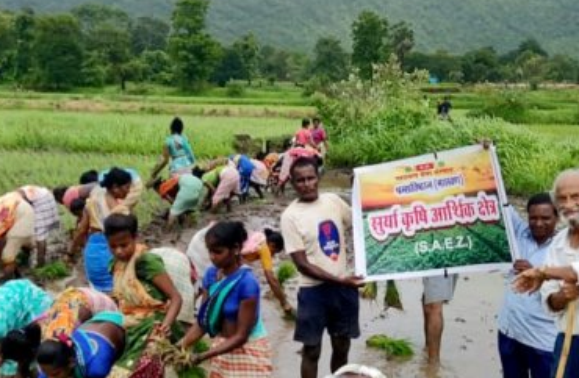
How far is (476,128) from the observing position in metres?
17.0

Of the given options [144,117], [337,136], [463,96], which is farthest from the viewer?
[463,96]

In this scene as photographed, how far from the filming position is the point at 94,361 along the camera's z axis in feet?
14.8

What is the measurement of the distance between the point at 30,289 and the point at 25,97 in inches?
1504

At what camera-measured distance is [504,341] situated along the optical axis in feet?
15.3

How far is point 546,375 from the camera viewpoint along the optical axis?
4.53 meters

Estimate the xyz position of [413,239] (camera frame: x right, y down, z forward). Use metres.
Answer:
(0.79, 0.32, 5.11)

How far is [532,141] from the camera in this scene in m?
16.2

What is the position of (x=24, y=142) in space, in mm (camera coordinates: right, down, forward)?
(-7146, -1233, 21851)

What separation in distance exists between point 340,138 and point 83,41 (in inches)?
2146

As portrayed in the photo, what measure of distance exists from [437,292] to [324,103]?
53.4ft

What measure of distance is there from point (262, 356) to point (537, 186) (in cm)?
1103

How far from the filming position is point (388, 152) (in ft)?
60.1

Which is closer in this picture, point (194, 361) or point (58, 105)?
point (194, 361)

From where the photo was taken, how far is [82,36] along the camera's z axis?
69485mm

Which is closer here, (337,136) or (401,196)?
(401,196)

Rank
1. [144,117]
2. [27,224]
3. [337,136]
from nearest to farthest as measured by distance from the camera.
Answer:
[27,224], [337,136], [144,117]

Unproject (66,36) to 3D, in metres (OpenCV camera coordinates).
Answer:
(-16.26, -11.08, 59.64)

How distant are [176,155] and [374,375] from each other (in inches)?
353

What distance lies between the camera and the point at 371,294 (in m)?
8.26

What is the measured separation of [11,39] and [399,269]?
2637 inches

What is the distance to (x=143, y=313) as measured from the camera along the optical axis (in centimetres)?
495

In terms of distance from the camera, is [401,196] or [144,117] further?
[144,117]
